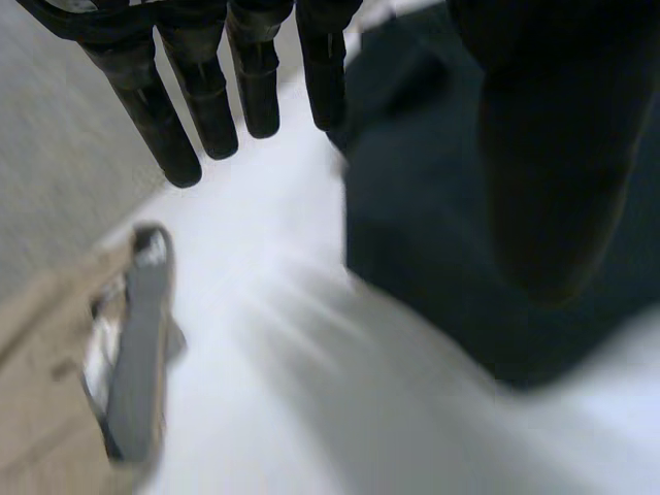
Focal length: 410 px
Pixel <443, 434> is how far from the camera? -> 6.9 inches
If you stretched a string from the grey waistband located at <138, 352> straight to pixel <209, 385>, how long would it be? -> 3.5 inches
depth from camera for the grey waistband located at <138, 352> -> 12.5 inches
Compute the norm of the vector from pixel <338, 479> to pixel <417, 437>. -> 1.6 inches
